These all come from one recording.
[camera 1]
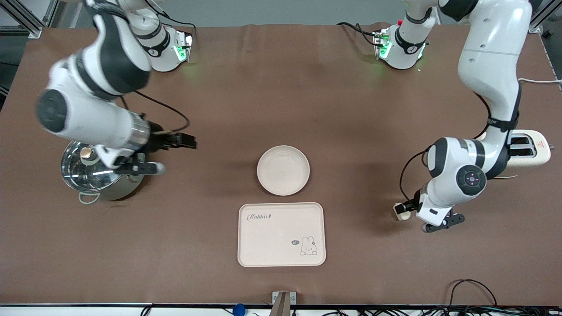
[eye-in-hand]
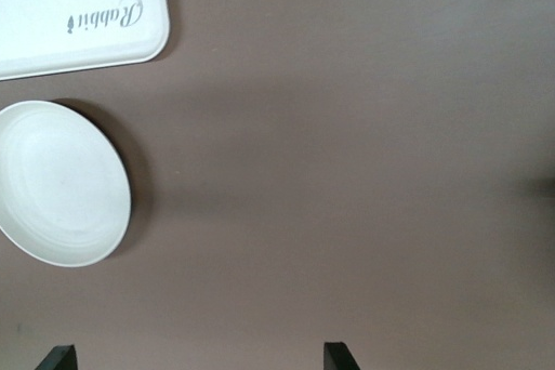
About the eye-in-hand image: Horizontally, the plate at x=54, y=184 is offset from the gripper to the left.
